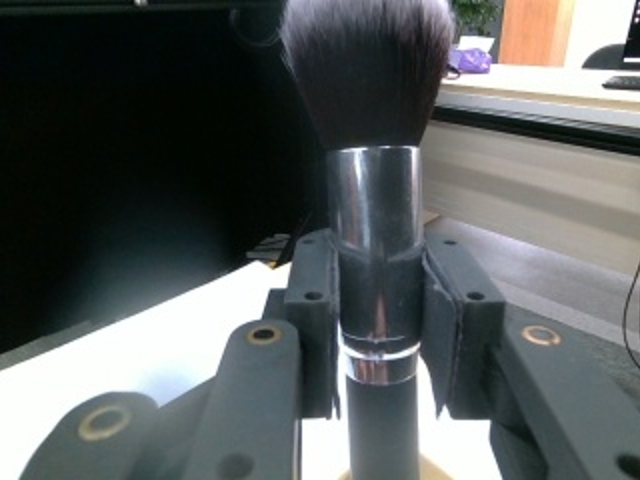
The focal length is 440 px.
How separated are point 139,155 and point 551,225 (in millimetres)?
1200

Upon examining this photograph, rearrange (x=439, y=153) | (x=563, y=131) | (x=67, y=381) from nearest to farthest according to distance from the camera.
(x=67, y=381), (x=563, y=131), (x=439, y=153)

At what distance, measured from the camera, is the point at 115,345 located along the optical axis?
46.3cm

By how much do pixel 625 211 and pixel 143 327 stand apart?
49.22 inches

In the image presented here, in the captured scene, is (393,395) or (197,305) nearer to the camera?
(393,395)

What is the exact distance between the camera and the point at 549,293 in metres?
1.506

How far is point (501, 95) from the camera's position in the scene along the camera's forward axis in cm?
126.7

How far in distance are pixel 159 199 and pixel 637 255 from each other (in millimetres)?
1302

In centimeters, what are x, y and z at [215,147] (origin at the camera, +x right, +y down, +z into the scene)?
(-27.6, -24.6, 115.8)

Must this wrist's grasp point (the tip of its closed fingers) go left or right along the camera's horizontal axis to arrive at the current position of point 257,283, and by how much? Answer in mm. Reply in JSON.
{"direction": "left", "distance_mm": 92}

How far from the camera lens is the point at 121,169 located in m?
1.034

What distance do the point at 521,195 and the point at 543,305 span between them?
1.299ft

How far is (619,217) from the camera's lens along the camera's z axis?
117.6 cm

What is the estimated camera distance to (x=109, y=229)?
1058mm

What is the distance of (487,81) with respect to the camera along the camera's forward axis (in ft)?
4.654

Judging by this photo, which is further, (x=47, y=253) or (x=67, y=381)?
(x=47, y=253)

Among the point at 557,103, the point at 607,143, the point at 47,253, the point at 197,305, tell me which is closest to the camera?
the point at 197,305

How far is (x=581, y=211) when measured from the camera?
4.090 ft

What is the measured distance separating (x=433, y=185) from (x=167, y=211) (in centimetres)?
96.9

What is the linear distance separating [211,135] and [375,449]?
1.139 m

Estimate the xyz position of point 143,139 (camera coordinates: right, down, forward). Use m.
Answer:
(-0.419, -0.240, 1.045)

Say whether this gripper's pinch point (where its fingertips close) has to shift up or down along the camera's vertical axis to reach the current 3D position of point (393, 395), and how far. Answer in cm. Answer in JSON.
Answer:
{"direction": "down", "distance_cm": 2.3}

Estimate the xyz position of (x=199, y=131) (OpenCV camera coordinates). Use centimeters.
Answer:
(-30.8, -27.9, 112.0)

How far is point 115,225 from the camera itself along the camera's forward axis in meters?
1.062

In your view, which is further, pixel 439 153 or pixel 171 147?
pixel 439 153

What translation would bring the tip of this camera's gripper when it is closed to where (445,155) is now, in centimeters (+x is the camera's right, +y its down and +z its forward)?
(43.6, -31.3, 142.5)

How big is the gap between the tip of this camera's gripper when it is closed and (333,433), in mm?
276
